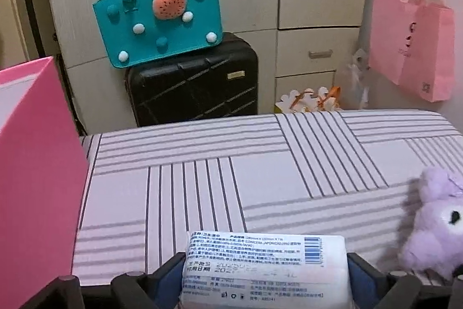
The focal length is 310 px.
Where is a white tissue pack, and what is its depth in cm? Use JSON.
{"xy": [267, 274], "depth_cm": 13.1}
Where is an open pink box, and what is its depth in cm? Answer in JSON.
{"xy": [4, 194], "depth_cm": 11.1}
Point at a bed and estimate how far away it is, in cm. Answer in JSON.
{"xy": [302, 160], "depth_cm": 26.5}
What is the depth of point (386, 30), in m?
0.788
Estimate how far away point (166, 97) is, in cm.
72.9
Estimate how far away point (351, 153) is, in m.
0.275
